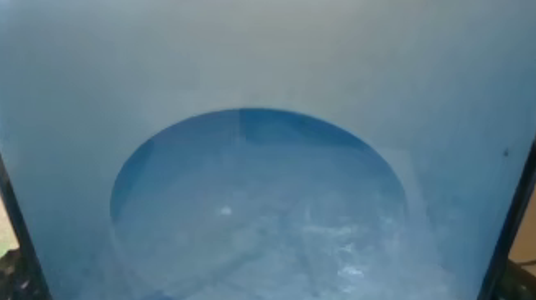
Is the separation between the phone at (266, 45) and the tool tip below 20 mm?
no

